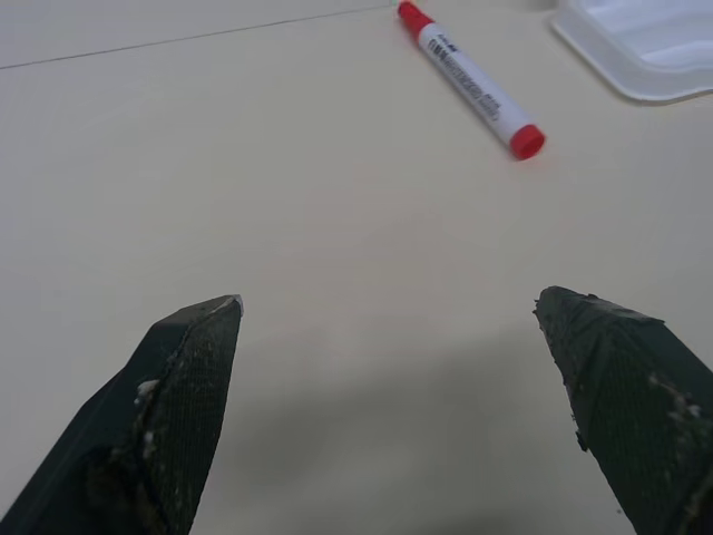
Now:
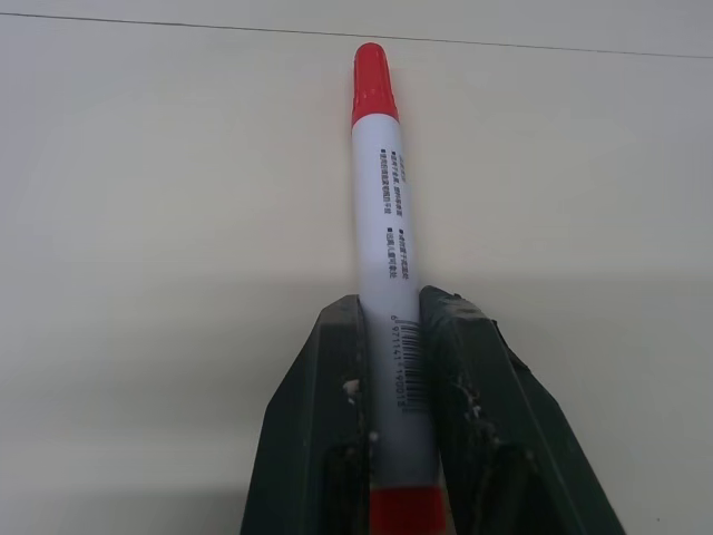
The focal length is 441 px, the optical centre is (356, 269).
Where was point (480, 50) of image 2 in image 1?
out of view
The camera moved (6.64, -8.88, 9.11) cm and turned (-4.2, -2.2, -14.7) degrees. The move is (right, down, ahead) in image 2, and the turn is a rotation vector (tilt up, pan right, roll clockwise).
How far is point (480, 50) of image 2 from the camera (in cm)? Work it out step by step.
Same point in image 1: out of view, so can't triangulate
Estimated depth ≈ 17.5 cm
